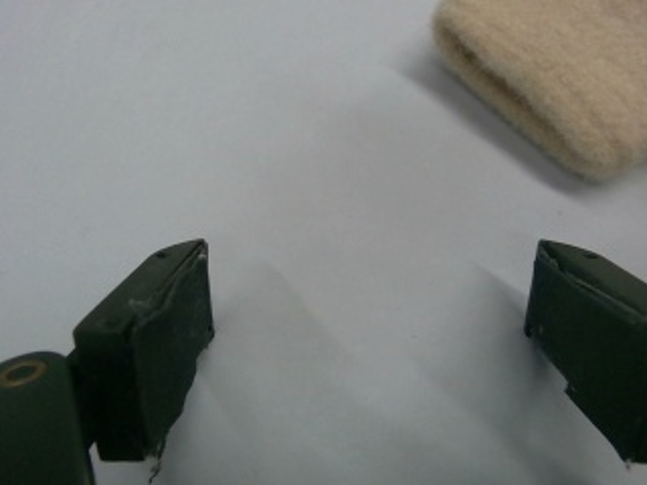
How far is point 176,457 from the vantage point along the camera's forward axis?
0.094 m

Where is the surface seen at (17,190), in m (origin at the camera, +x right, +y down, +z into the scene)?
(-0.089, -0.015, 0.129)

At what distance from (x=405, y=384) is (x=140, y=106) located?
118 mm

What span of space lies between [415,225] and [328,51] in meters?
0.075

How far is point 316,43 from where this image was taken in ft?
0.514

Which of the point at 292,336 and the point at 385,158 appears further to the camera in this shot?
the point at 385,158

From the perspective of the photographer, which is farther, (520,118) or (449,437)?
(520,118)

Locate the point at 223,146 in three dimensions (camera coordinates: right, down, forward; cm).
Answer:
(-3.0, -2.9, 13.5)

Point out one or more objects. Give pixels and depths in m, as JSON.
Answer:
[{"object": "cream cuff", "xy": [563, 69], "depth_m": 0.117}]

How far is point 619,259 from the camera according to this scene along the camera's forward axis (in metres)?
0.113

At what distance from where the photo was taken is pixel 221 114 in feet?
0.463

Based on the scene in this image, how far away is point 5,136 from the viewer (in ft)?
0.459

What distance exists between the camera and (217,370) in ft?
0.336

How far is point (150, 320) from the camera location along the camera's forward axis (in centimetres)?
6.4

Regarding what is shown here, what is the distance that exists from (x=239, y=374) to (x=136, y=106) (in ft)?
0.313

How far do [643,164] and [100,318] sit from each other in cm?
14.5

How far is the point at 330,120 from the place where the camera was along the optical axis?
0.455ft

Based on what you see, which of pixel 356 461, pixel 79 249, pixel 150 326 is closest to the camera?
pixel 150 326
